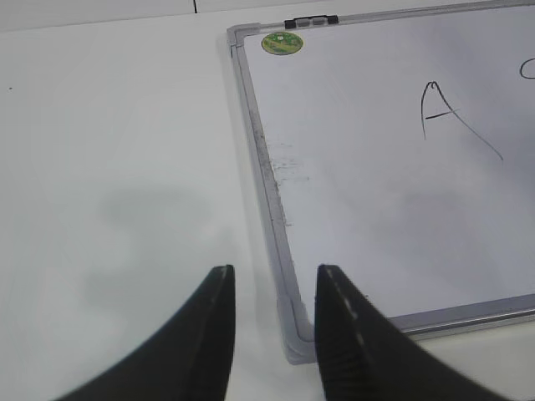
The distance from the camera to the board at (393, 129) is 432 mm.
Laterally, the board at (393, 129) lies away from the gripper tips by 127 mm to the right.
